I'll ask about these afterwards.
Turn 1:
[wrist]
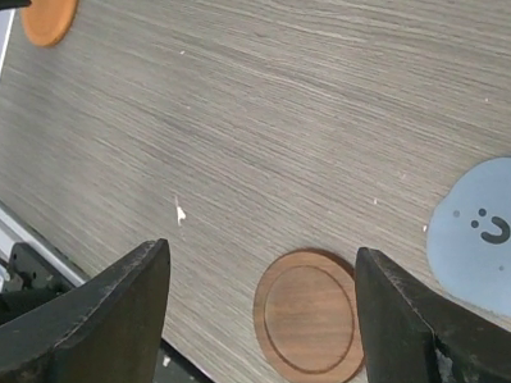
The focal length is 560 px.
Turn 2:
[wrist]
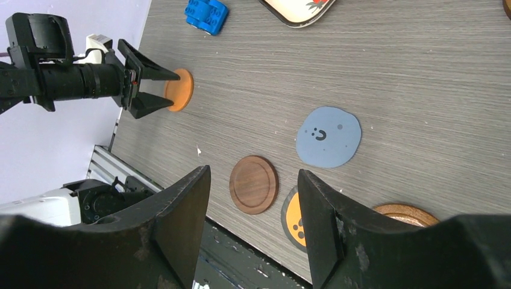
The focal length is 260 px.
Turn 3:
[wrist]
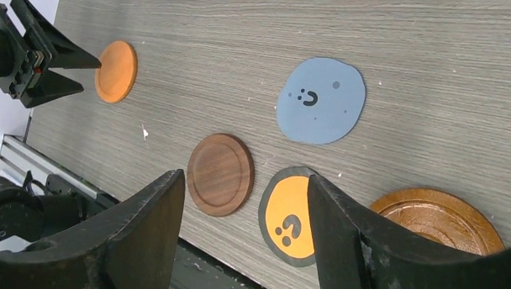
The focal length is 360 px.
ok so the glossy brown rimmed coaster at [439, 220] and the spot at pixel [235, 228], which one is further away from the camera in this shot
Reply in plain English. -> The spot at pixel [235, 228] lies farther out.
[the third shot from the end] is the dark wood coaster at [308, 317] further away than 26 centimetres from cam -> yes
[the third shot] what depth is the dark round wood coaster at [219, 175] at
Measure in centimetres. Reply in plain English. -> Estimated at 39.1 centimetres.
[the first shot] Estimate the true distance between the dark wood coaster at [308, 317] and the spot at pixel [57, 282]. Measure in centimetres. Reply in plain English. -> Somewhere around 27.5 centimetres.
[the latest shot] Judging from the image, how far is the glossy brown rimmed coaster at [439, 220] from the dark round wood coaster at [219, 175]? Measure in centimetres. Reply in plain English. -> I'd say 21.4 centimetres.
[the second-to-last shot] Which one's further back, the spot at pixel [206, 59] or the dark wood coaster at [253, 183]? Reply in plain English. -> My answer is the spot at pixel [206, 59].
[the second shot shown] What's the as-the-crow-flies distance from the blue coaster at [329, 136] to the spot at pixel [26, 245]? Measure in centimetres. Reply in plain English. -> About 33.4 centimetres.
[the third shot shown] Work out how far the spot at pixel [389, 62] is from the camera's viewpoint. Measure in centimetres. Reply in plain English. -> The spot at pixel [389, 62] sits about 30.8 centimetres away.
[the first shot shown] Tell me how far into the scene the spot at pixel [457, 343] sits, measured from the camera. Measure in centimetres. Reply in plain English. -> It's about 8.0 centimetres away.
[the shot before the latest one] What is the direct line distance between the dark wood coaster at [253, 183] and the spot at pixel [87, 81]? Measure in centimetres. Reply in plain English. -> It comes to 30.9 centimetres.
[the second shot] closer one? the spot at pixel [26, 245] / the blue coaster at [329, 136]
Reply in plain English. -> The spot at pixel [26, 245] is closest.
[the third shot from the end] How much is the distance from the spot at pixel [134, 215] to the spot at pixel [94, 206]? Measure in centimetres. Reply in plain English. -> They're about 5.7 centimetres apart.
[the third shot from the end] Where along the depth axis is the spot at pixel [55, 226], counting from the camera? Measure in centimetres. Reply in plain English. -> The spot at pixel [55, 226] sits about 54.3 centimetres away.
